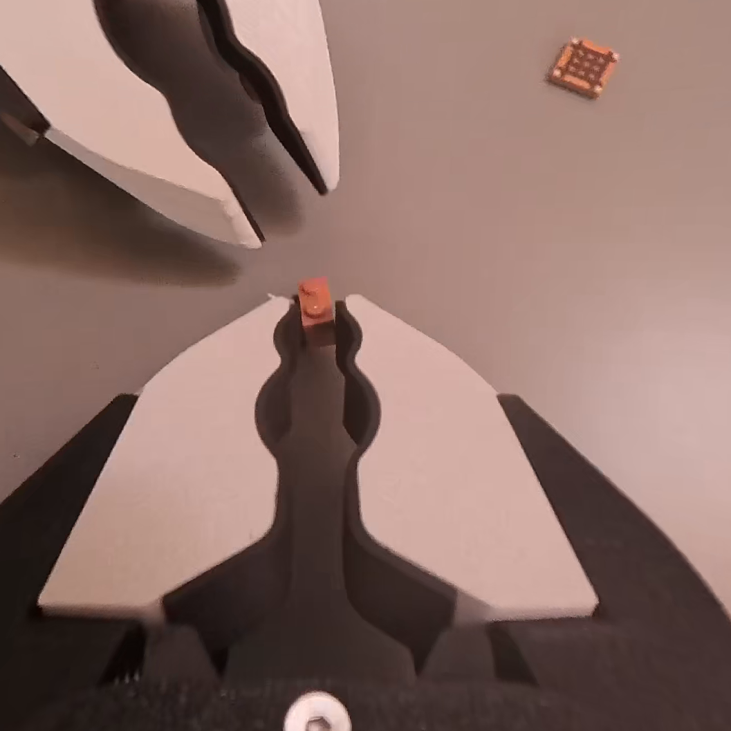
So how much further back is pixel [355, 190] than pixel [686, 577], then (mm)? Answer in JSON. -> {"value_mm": 100}
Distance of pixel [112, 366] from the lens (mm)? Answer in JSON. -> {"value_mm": 161}
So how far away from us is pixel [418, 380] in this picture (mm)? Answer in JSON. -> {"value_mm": 100}
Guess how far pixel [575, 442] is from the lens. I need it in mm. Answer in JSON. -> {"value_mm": 155}
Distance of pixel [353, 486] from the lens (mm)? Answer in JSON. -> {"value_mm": 80}
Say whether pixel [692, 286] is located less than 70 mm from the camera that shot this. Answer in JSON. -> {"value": false}
